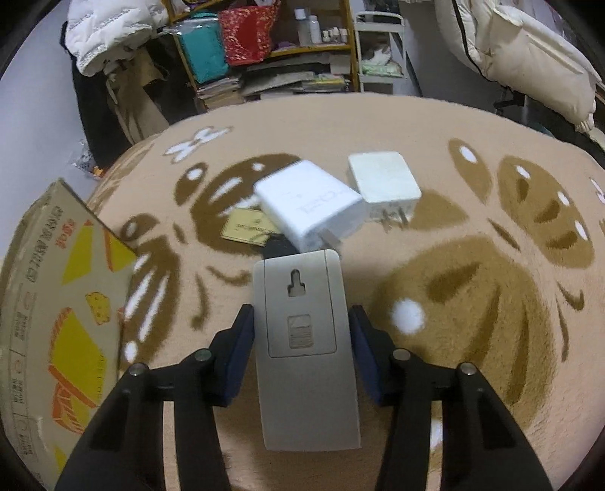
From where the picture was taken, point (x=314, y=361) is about 10.0 centimeters away.
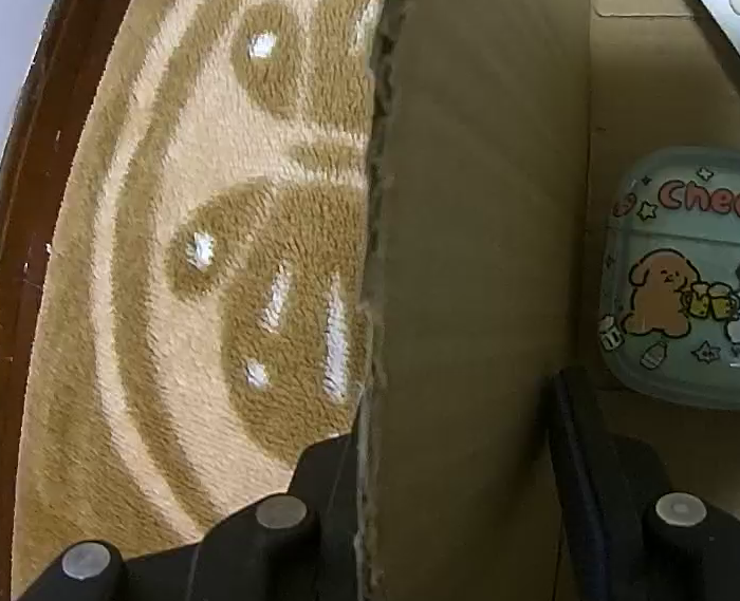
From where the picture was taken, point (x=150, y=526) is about 23.4 centimeters away.
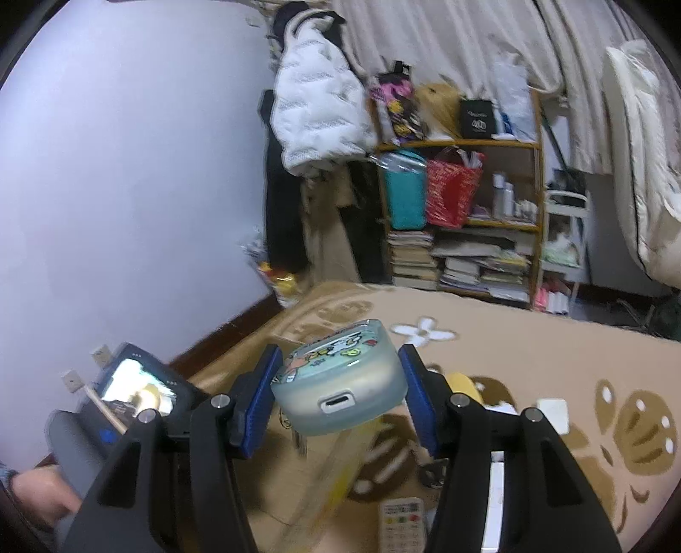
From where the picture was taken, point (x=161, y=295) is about 94.0 centimeters away.
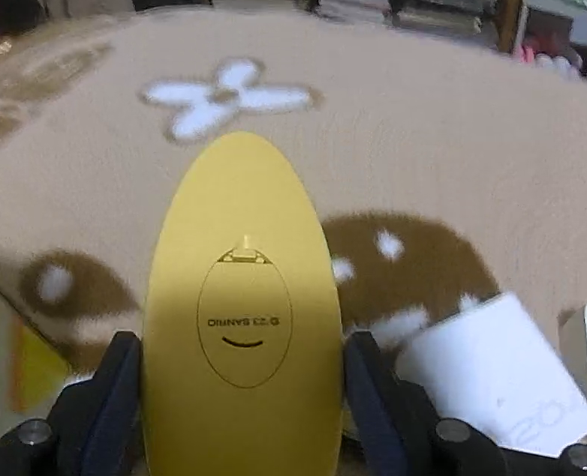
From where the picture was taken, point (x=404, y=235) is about 20.6 centimeters away.
